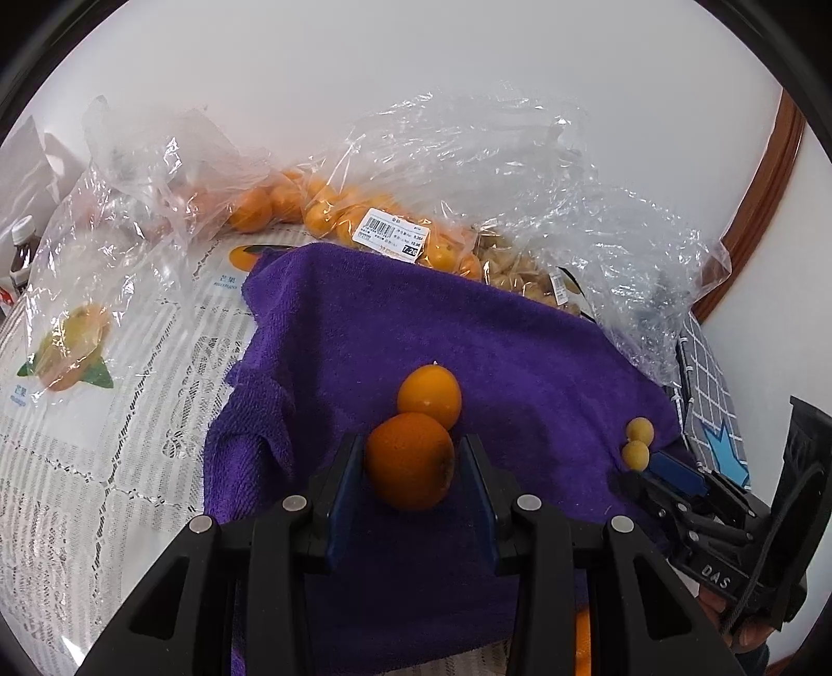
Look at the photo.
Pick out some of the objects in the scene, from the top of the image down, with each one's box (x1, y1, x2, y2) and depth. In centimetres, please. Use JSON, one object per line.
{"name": "clear plastic bag", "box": [286, 89, 730, 384], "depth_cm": 28.5}
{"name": "orange fruit", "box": [281, 167, 306, 185], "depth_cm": 25.5}
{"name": "orange fruit", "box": [306, 175, 336, 202], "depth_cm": 25.0}
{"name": "orange fruit", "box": [269, 180, 304, 223], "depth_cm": 24.8}
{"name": "orange fruit", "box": [228, 187, 272, 233], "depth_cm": 21.9}
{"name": "orange fruit", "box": [366, 193, 403, 217], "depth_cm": 26.2}
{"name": "orange fruit", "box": [303, 200, 337, 238], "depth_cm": 25.1}
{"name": "orange fruit", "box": [335, 205, 369, 248], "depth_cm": 25.3}
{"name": "orange fruit", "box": [420, 237, 458, 272], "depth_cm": 25.7}
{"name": "purple towel", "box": [204, 244, 679, 675], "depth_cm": 22.0}
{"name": "orange fruit", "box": [458, 253, 483, 282], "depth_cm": 27.8}
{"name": "orange fruit", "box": [397, 364, 462, 430], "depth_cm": 15.0}
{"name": "orange fruit", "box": [365, 412, 454, 511], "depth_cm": 11.0}
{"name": "small round brown fruit", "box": [626, 417, 655, 446], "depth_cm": 21.1}

